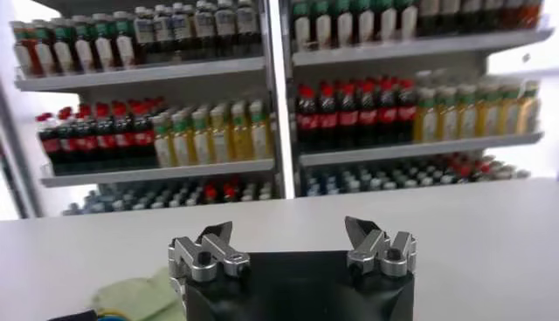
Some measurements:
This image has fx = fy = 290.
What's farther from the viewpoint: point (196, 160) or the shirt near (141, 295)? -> Point (196, 160).
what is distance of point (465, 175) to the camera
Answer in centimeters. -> 107.9 centimeters.
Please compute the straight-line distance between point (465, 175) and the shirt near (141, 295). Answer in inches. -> 44.8 inches.
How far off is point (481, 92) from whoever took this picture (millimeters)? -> 1017 millimeters.
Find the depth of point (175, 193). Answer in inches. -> 49.9 inches.
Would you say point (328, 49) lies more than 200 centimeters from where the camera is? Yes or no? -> No.
